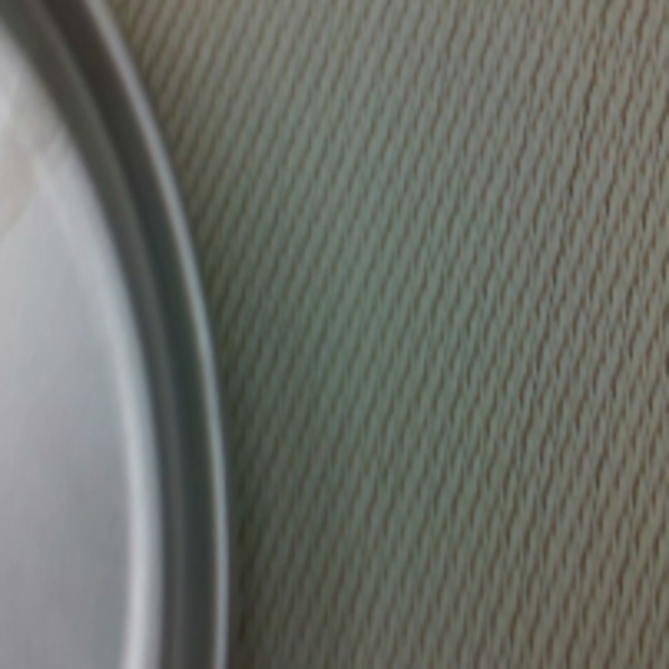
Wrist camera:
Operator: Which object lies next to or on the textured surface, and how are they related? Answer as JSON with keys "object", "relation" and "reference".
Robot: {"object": "round silvery metal object", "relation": "on", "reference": "woven-textured surface"}
Operator: Looking at this photo, what's the depth of pixel (114, 193), in metres?
Robot: Looks like 0.128 meters.
Operator: Please tell me the depth of pixel (276, 495) as seen from the camera. (in metres)
Robot: That's 0.126 meters.
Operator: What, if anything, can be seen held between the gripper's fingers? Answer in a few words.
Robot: Nothing visible
Operator: Find the distance between the woven mat near (471, 332) and the camera. (in metres)
Robot: Approximately 0.125 meters.
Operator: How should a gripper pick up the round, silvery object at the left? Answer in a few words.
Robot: Pinch it by the rim
